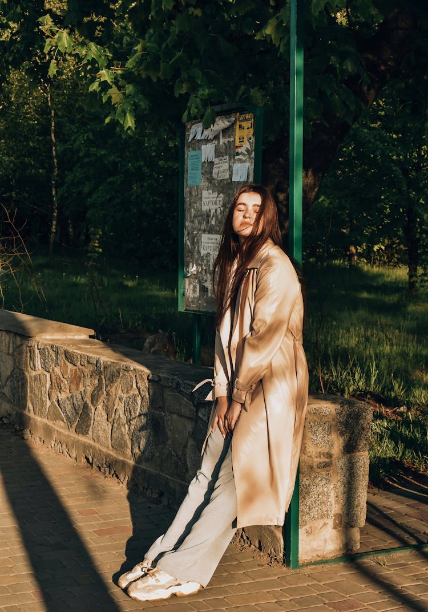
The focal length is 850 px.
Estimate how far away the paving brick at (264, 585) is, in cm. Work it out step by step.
Endpoints: (239, 588), (288, 583)
Real size ≈ 24.9 cm
Size in pixels = sqrt((288 - 239)^2 + (588 - 583)^2) = 49 px
Distance = focal length * real size / size in pixels = 850 * 24.9 / 49 = 431.9 cm
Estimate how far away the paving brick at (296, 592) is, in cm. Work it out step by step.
Endpoints: (283, 594), (315, 590)
Real size ≈ 15.7 cm
Size in pixels = sqrt((315 - 283)^2 + (594 - 590)^2) = 32 px
Distance = focal length * real size / size in pixels = 850 * 15.7 / 32 = 417.0 cm
